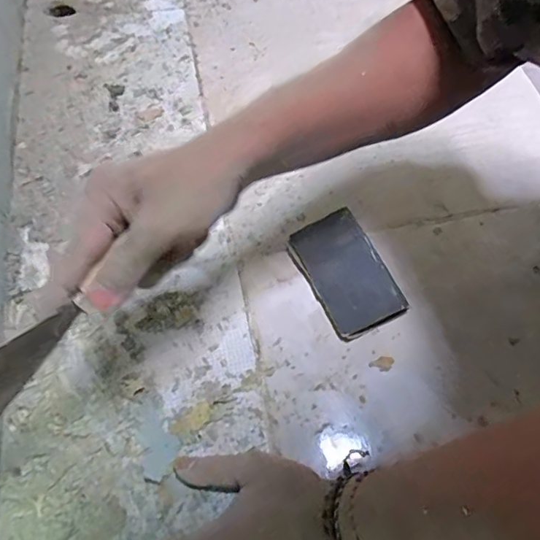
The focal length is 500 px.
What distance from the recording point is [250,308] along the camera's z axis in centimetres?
45.1

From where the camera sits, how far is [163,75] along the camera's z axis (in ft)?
1.983

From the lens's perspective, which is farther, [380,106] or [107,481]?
[107,481]

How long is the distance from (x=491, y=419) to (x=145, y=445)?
27.1cm

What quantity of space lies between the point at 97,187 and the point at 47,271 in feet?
0.720

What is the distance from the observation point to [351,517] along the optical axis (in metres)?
0.292

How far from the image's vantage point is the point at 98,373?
1.389 ft

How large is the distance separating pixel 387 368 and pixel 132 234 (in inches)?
9.70

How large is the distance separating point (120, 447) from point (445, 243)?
33.8 centimetres

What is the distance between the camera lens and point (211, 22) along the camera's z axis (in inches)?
26.09

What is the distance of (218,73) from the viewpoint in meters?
0.608

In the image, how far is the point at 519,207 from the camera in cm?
49.7

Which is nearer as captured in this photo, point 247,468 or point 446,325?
point 247,468

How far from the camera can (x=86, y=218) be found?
50.1 centimetres

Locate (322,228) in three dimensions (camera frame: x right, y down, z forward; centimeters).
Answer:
(5.2, -4.0, 47.8)

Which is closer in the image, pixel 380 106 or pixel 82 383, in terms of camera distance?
pixel 380 106

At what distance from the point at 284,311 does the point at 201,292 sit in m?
0.078

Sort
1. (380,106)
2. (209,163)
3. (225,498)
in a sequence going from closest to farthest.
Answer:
(209,163) → (380,106) → (225,498)

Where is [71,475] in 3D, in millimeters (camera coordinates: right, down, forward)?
(-144, 149, 386)

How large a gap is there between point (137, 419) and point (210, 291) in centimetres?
12.3

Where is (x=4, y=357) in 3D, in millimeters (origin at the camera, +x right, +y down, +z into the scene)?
(-139, 45, 279)

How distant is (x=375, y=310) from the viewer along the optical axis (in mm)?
435

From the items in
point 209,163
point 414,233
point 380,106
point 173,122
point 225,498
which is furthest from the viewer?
point 173,122
